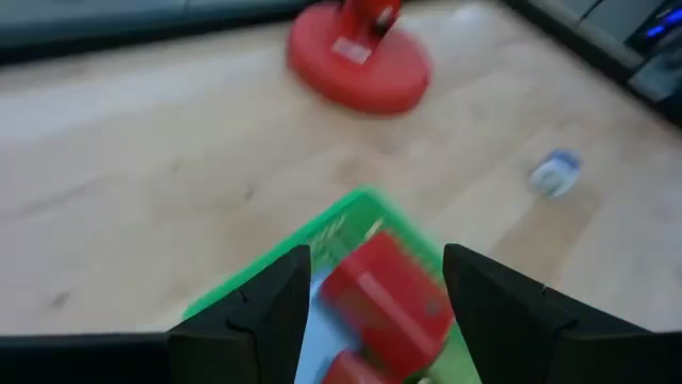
<question>Determine whether the red block seen at x=385, y=297 is narrower than 0.097 m. Reply YES or NO.</question>
<answer>YES</answer>
<question>distance camera the red block seen at x=385, y=297
Roughly is fine.</question>
<answer>0.15 m</answer>
